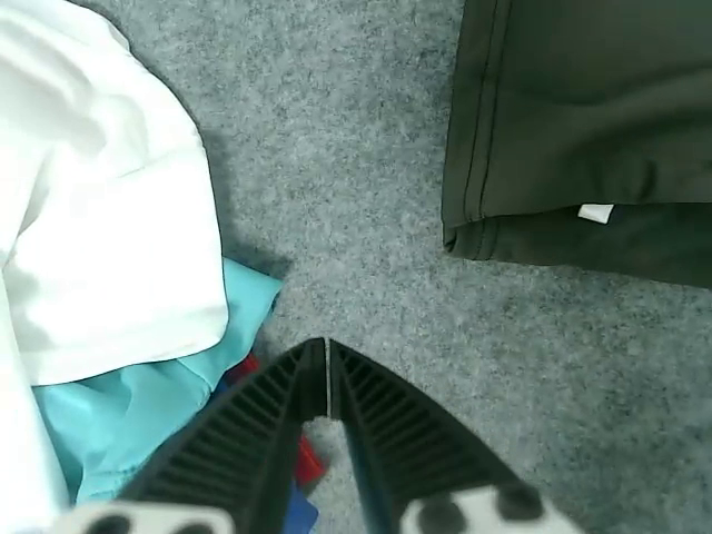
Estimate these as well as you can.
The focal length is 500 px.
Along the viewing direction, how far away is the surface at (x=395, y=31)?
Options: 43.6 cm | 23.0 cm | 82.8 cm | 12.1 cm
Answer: 23.0 cm
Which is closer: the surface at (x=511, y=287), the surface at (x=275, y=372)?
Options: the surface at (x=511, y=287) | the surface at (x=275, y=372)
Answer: the surface at (x=275, y=372)
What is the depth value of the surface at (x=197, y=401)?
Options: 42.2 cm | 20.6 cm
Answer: 20.6 cm
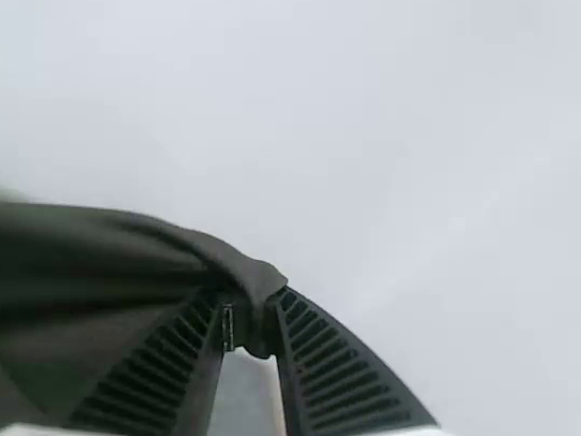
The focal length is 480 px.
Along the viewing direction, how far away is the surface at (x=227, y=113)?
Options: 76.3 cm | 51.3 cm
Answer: 51.3 cm
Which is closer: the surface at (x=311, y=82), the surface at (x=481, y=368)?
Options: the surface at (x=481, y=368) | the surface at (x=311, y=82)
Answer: the surface at (x=311, y=82)
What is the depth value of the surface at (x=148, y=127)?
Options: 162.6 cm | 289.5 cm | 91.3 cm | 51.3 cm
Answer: 51.3 cm
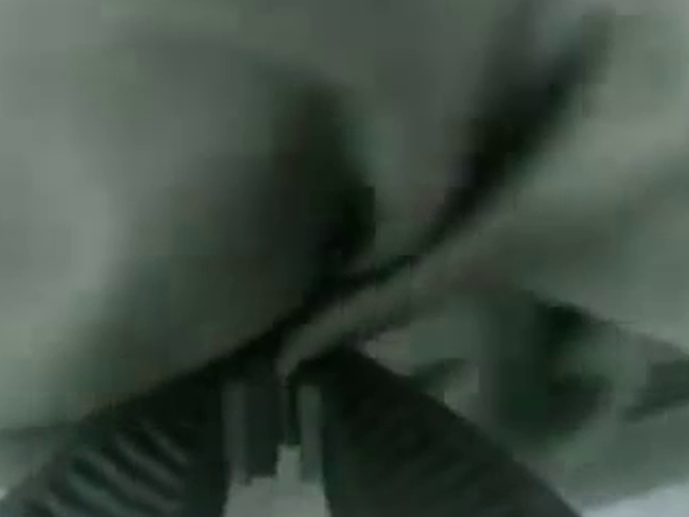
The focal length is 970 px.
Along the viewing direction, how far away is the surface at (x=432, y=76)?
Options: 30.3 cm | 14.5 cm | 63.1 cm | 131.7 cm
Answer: 14.5 cm
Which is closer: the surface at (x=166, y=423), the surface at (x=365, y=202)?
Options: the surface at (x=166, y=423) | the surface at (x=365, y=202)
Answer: the surface at (x=166, y=423)
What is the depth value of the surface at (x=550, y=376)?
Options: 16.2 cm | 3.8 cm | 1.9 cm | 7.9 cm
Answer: 16.2 cm
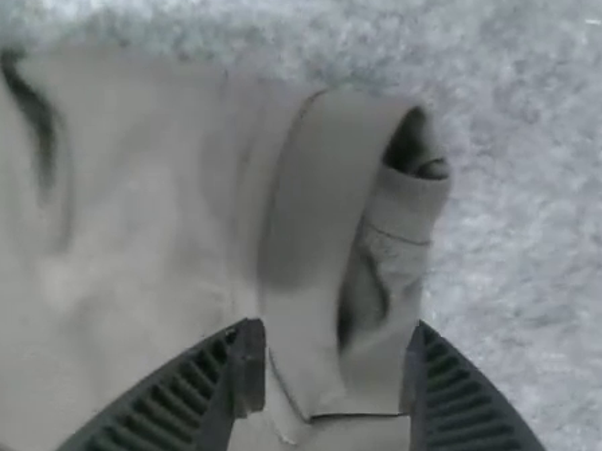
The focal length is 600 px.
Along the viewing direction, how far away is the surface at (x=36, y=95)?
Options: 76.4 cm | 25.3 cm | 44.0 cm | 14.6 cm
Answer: 14.6 cm
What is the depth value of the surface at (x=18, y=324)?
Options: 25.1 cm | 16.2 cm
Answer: 16.2 cm
